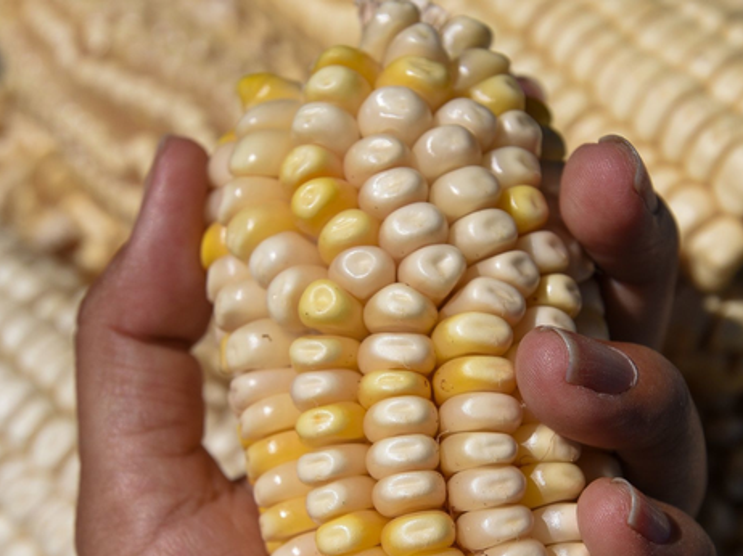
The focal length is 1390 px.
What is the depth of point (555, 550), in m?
0.172
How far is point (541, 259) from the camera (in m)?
0.183
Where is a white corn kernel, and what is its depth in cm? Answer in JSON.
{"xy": [484, 489], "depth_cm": 16.7}
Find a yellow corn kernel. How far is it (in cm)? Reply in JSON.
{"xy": [473, 376], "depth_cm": 17.1}
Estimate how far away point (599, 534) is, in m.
0.168
